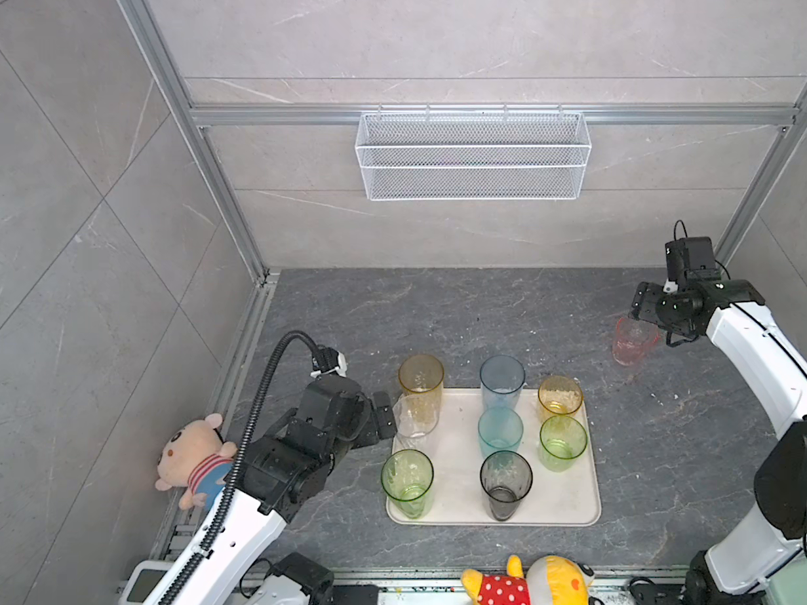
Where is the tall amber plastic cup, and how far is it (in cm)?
(417, 370), 87.4 cm
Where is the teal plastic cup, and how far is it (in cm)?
(499, 428), 91.7 cm
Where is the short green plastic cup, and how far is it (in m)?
(561, 438), 0.919 m
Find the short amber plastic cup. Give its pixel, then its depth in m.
(558, 396), 0.971 m
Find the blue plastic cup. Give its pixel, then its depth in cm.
(503, 374), 90.3 cm
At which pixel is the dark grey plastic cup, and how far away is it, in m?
(507, 478), 0.719 m
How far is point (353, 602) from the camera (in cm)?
75.4
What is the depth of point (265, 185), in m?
1.08
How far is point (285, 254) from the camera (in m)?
1.24
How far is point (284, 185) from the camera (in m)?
1.08
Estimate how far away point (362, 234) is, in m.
1.19
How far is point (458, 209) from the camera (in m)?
1.13
